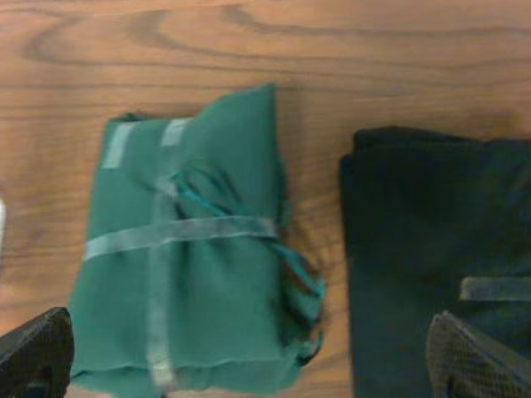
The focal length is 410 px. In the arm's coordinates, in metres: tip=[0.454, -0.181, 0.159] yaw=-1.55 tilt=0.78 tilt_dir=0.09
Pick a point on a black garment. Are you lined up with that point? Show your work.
Black garment: at (466, 208)
Where the gripper would land if lowered straight down: (267, 343)
Offset right in the image ≈ 0.116 m
Offset up in the image ≈ 0.074 m
Image right, in the arm's axes = (cos(yaw), sin(yaw)) = (cos(-1.55), sin(-1.55)) = (0.021, -1.000)
Image up, in the arm's axes = (-sin(yaw), cos(yaw)) = (1.000, 0.021)
Move = offset right · image right + offset up · image up = 0.116 · (0.021, -1.000) + 0.074 · (1.000, 0.021) = (0.076, -0.114) m
Goal = tip + move = (0.454, -0.181) + (0.076, -0.114) = (0.530, -0.295) m
Distance to move = √(0.076² + (-0.114)²) = 0.137 m
Lined up (within 0.02 m)? 0.137 ≥ 0.02, so no
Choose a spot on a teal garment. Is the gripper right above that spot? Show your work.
Teal garment: at (188, 308)
Where the gripper would land if lowered straight down: (267, 343)
Offset right in the image ≈ -0.044 m
Offset up in the image ≈ 0.018 m
Image right, in the arm's axes = (cos(yaw), sin(yaw)) = (cos(-1.55), sin(-1.55)) = (0.021, -1.000)
Image up, in the arm's axes = (-sin(yaw), cos(yaw)) = (1.000, 0.021)
Move = offset right · image right + offset up · image up = -0.044 · (0.021, -1.000) + 0.018 · (1.000, 0.021) = (0.017, 0.044) m
Goal = tip + move = (0.454, -0.181) + (0.017, 0.044) = (0.471, -0.137) m
Distance to move = √(0.017² + 0.044²) = 0.047 m
Lined up (within 0.02 m)? 0.047 ≥ 0.02, so no
